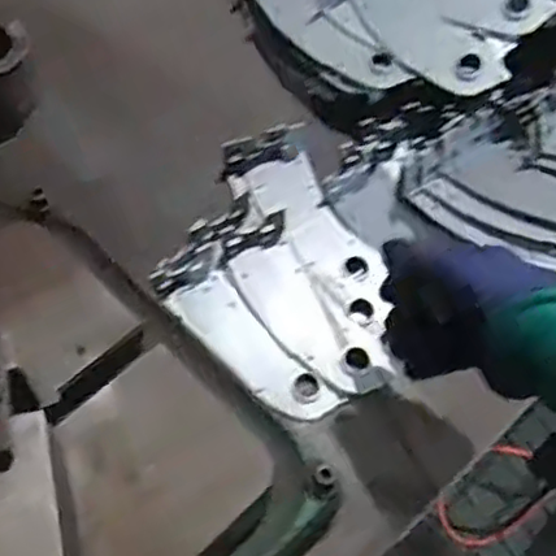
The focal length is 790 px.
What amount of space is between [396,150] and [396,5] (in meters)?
0.144

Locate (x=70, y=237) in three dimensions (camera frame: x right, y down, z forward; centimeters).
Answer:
(-17.1, -3.2, 65.8)

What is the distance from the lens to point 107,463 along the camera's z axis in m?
0.555

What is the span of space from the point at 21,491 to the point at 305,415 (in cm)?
25.8

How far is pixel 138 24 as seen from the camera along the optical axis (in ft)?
3.018

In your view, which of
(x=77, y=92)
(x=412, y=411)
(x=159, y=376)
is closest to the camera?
(x=159, y=376)

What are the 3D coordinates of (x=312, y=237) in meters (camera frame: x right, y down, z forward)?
(0.031, -0.035, 0.730)

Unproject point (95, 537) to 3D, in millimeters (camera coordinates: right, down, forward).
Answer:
(-126, 179, 526)

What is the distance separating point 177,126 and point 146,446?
401mm

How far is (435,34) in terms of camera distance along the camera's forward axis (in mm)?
769

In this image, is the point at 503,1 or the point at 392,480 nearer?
the point at 392,480

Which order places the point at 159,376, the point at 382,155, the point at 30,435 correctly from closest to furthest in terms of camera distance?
the point at 30,435, the point at 159,376, the point at 382,155

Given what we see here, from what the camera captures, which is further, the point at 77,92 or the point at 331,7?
the point at 77,92

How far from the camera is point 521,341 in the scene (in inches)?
19.50

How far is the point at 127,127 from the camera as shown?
858 mm

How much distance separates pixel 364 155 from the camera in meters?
0.740

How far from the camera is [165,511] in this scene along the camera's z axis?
1.808ft

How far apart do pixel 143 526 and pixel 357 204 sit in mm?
349

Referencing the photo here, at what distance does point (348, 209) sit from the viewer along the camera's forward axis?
73.2 cm

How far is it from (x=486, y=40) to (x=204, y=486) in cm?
48.2

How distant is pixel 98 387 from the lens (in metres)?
0.573

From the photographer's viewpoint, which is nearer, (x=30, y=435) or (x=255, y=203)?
(x=30, y=435)
